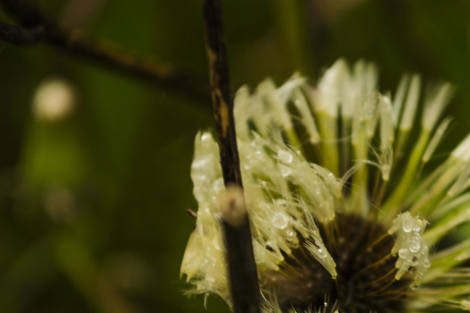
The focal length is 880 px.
Operator: If I'm looking through this camera, how far away is the dark brown flower center?
Robot: 7.8 centimetres
